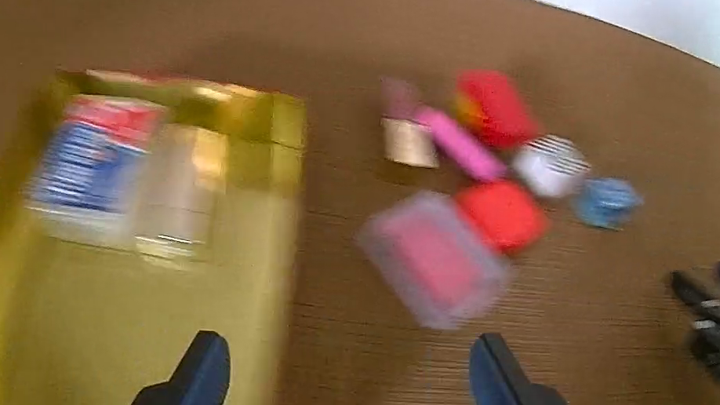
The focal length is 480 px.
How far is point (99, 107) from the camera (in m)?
0.276
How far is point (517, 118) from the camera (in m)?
0.336
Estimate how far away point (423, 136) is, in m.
0.326
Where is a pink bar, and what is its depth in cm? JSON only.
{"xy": [484, 172], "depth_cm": 31.3}
